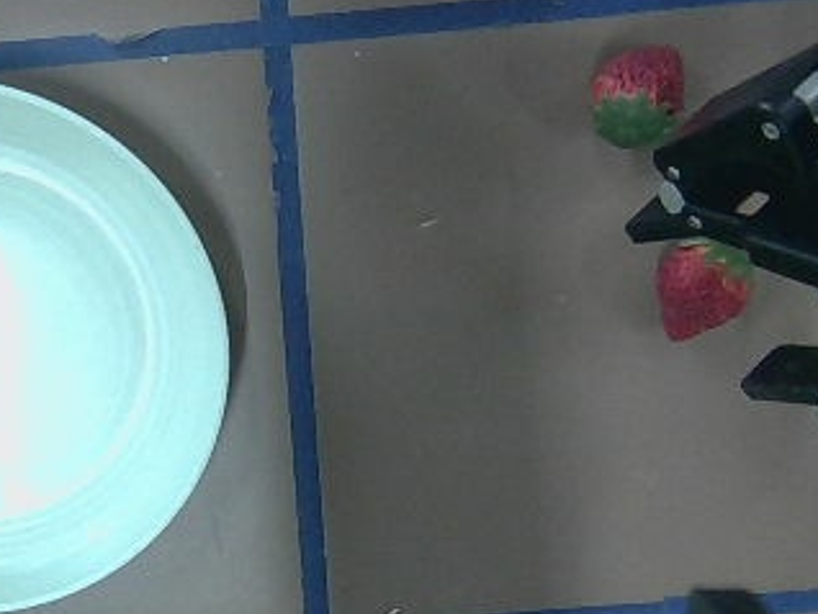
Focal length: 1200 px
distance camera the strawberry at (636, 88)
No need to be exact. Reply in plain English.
The strawberry at (636, 88) appears at a camera distance of 41 cm.
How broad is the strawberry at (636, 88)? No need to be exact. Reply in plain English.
The true width of the strawberry at (636, 88) is 3 cm.
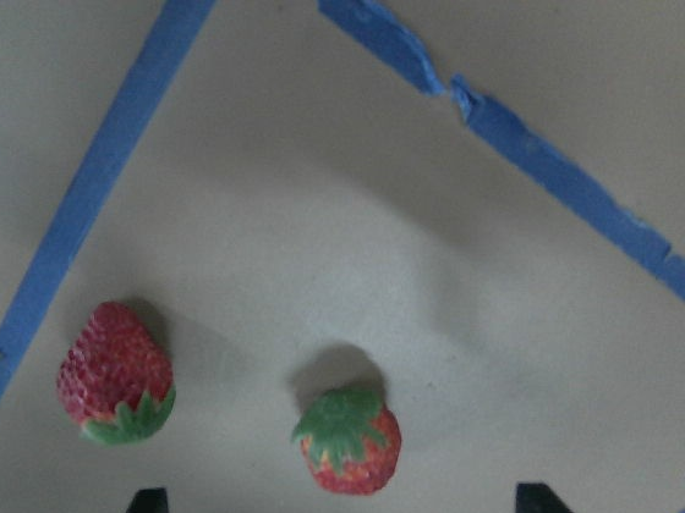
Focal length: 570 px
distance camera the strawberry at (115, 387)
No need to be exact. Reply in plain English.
The strawberry at (115, 387) appears at a camera distance of 15 cm.
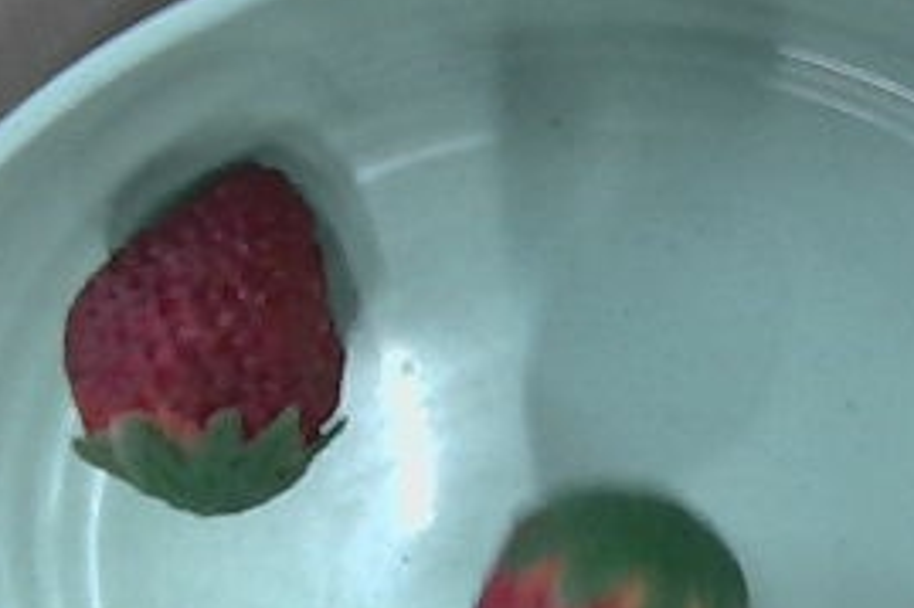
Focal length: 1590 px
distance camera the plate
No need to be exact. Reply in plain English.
The plate appears at a camera distance of 18 cm.
